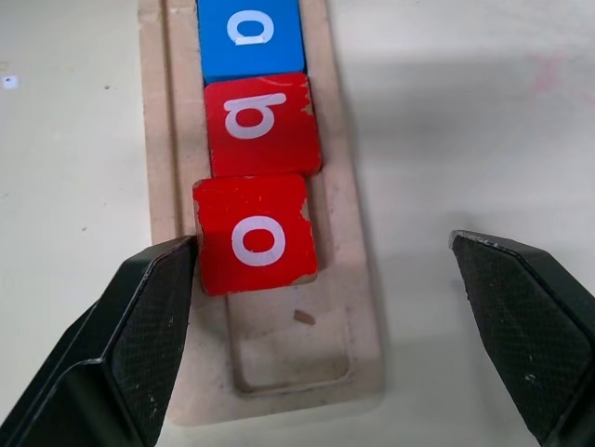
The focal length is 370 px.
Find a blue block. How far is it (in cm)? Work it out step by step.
Position in the image: (251, 37)
Edges: (199, 42), (300, 33)
Size in pixels = √((300 - 199)² + (42 - 33)²) = 101 px
Actual size ≈ 3.2 cm
Depth = focal length · actual size / size in pixels = 370 · 3.2 / 101 = 11.7 cm
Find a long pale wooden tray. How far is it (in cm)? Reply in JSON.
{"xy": [255, 362], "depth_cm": 10.3}
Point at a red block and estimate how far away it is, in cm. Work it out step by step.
Position in the image: (261, 120)
Edges: (208, 133), (315, 122)
Size in pixels = √((315 - 208)² + (133 - 122)²) = 108 px
Actual size ≈ 3.2 cm
Depth = focal length · actual size / size in pixels = 370 · 3.2 / 108 = 11.0 cm
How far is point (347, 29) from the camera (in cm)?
12.9
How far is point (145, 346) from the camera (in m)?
0.067
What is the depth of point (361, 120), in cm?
12.2
